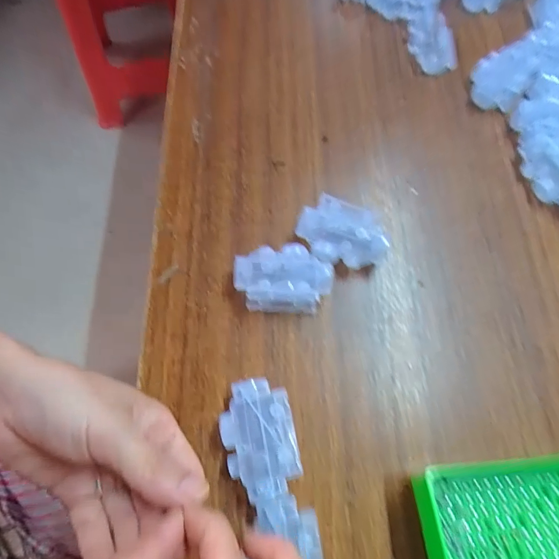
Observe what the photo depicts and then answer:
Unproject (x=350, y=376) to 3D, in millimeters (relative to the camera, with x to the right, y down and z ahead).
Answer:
(50, 69, 285)

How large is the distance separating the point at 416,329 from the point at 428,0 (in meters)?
0.335

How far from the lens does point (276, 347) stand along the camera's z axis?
0.951 feet

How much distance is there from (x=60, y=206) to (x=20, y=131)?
0.232 m

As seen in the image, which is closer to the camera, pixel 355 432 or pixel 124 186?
pixel 355 432

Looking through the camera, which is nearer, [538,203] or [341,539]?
[341,539]

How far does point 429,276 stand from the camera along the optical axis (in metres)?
0.316

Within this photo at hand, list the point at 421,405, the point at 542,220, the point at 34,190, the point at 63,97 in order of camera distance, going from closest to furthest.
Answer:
1. the point at 421,405
2. the point at 542,220
3. the point at 63,97
4. the point at 34,190

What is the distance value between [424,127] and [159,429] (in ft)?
1.076

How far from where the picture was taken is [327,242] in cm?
30.2

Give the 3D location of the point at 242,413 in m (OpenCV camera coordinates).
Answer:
(-0.024, 0.085, 0.254)

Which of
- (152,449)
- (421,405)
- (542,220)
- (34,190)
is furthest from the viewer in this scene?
(34,190)

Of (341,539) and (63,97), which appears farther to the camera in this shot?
(63,97)

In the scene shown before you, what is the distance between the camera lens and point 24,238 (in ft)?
4.340

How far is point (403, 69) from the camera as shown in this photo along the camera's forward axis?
0.381 meters

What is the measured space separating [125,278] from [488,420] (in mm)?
1329

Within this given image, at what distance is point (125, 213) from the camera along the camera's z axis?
134.7 centimetres

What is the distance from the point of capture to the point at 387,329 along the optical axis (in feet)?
0.979

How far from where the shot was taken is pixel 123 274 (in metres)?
1.415

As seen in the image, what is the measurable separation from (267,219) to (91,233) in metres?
1.140

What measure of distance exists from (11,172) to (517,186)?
1349 mm

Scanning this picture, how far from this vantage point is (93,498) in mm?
218

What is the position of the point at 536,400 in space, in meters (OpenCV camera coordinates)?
(0.183, 0.086, 0.285)
